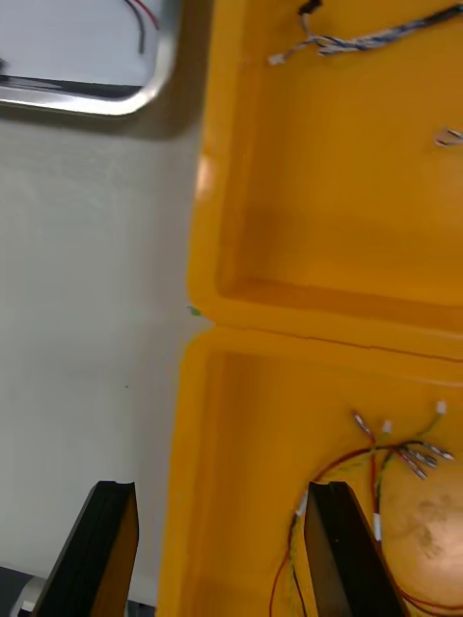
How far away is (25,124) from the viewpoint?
0.28 m

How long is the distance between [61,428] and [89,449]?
0.03 meters

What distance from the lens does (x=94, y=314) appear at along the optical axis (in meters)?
0.30

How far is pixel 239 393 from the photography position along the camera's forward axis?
0.29 meters

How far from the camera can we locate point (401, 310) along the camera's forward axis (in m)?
0.23

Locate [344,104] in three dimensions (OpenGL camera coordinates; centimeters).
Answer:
(7.8, 13.1, -24.3)

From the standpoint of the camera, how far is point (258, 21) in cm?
23.8

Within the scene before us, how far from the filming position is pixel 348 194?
0.25m

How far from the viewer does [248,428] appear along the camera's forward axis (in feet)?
0.97

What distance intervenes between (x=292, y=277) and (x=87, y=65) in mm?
208

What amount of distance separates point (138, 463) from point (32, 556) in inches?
6.28

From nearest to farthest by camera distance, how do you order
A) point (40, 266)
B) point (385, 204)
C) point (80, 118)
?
point (385, 204)
point (80, 118)
point (40, 266)

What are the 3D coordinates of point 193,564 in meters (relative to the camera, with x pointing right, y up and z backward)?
(-0.024, -0.204, -0.300)

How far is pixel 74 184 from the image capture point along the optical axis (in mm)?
283

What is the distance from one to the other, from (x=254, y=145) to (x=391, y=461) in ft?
0.81

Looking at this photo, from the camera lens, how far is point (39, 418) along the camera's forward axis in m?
0.32

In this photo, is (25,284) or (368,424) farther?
(25,284)

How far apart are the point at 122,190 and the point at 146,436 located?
0.19m

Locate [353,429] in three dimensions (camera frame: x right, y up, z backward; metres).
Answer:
(0.096, -0.090, -0.280)

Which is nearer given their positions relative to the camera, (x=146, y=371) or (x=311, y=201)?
(x=311, y=201)

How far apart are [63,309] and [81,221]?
7.1 centimetres

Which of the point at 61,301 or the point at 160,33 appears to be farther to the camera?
the point at 61,301

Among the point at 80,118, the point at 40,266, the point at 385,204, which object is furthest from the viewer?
the point at 40,266
